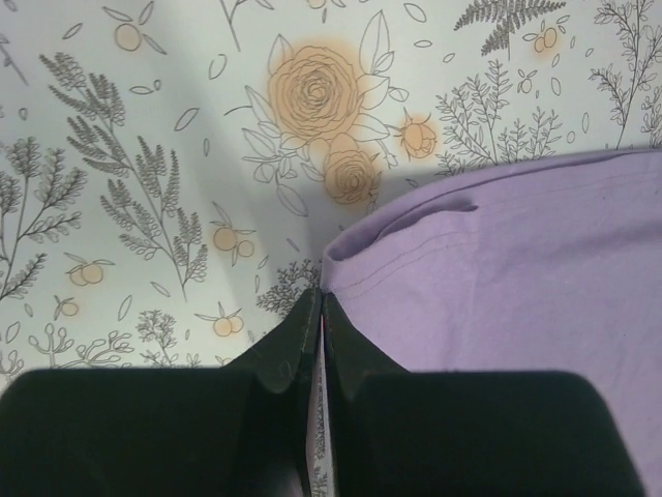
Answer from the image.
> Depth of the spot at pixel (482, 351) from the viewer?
11.0 in
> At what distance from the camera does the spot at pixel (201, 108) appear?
6.6 in
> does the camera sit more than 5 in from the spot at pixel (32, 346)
Yes
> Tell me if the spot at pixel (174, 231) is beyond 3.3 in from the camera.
Yes
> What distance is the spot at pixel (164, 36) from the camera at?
6.1 in
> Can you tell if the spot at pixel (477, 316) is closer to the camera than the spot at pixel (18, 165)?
No
